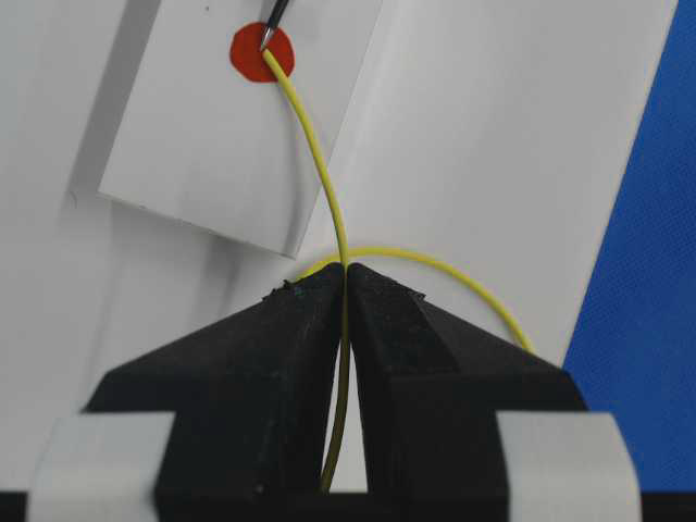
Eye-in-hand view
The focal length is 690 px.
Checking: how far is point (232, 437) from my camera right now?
6.8 centimeters

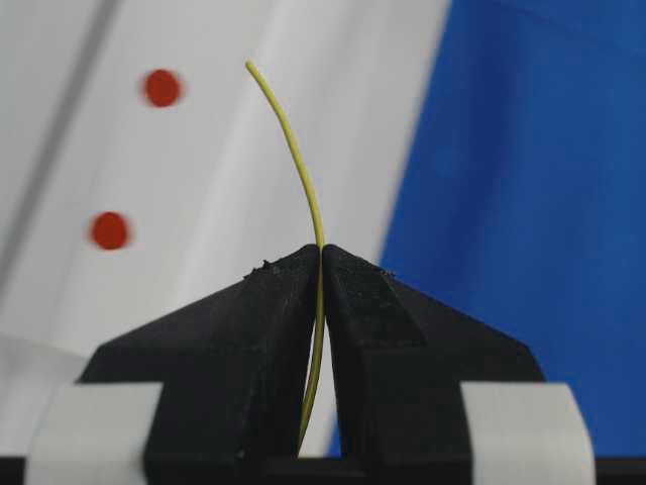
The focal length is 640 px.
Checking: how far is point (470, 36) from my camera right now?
31.9 centimeters

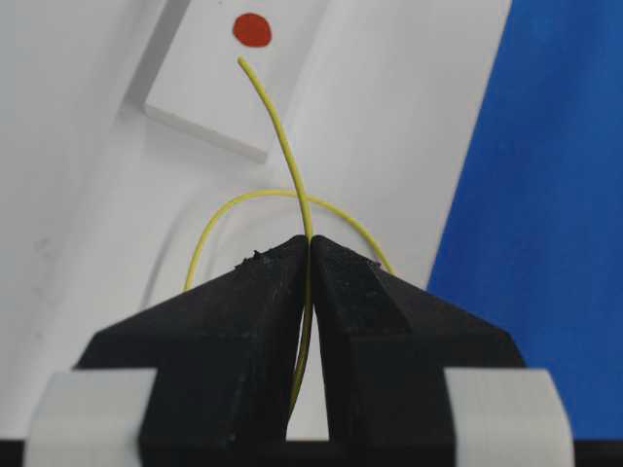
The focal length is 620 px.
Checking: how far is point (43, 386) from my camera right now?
24.3 centimeters

